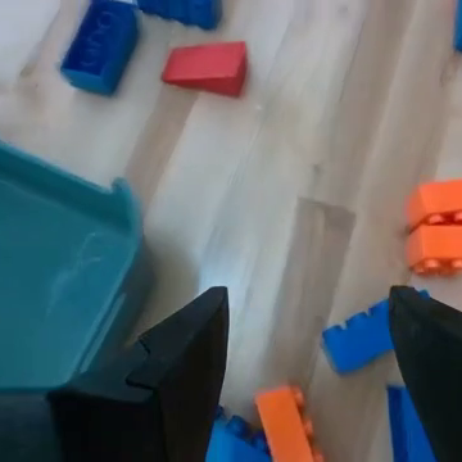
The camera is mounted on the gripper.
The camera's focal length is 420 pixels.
Operator: If the next step is backing off from the red block at <207, 68>, which way, left or right in the camera image, should the gripper head?
Robot: right
Operator: If this photo were cut into a left photo and a right photo, which one, left or right, would the blue block at <104, 42> mostly fit into?
Robot: left
Operator: As the camera sees it, are both 'the gripper isn't left of the red block at <207, 68>' and 'the red block at <207, 68> isn't right of the gripper' true?
Robot: yes
